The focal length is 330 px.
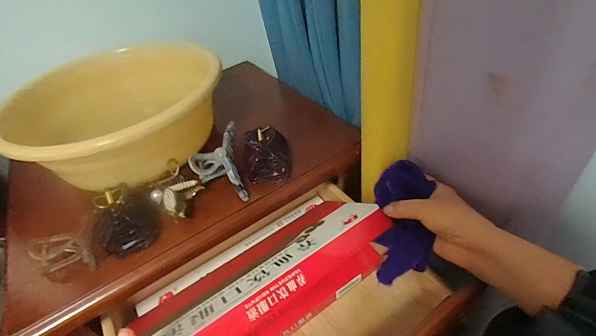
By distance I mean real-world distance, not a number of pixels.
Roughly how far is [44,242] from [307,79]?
1.426 feet

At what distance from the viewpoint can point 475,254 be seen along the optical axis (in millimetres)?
325

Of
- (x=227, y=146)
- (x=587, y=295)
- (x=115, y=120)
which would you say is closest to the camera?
(x=587, y=295)

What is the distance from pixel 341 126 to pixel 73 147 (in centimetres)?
37.8

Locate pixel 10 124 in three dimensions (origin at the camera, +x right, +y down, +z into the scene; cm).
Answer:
(-41.4, -6.2, 47.0)

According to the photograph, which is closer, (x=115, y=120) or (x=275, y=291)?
(x=275, y=291)

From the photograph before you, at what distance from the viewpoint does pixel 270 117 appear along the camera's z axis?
62.3cm

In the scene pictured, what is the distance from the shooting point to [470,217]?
1.115 feet

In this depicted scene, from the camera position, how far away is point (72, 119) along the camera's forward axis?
526 mm

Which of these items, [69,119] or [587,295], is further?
[69,119]

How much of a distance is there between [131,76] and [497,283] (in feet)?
1.913

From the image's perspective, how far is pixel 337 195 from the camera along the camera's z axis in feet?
1.726

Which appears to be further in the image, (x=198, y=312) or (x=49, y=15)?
(x=49, y=15)

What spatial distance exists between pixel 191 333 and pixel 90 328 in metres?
0.191

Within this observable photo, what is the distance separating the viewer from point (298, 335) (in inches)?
17.18

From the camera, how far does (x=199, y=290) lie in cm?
48.8

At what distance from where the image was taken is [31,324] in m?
0.351

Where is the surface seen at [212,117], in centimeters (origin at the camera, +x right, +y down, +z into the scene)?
(-14.3, -8.4, 54.1)

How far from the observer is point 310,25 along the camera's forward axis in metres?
0.475

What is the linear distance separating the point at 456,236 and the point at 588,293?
0.108m

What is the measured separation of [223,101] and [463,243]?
1.686 feet

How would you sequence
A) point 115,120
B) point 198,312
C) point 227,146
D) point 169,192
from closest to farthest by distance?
point 198,312 → point 169,192 → point 227,146 → point 115,120

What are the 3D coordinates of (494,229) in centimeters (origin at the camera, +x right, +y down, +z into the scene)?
(19.9, 6.3, 32.8)
